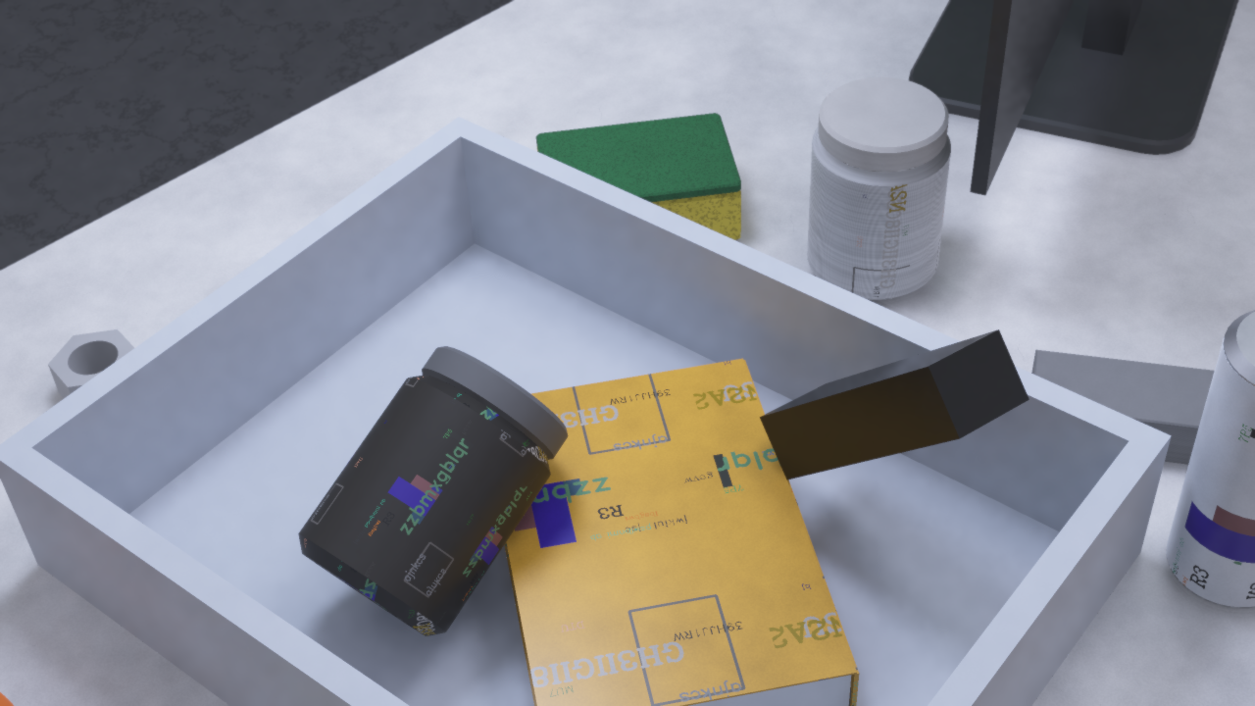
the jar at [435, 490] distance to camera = 0.680 metres.
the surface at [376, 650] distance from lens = 0.724 metres.
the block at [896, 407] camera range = 0.666 metres.
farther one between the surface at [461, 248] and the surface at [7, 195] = The surface at [7, 195].
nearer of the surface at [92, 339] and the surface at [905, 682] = The surface at [905, 682].
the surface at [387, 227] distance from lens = 0.856 metres.
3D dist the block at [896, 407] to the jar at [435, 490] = 0.188 metres.
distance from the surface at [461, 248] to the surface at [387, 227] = 0.067 metres.
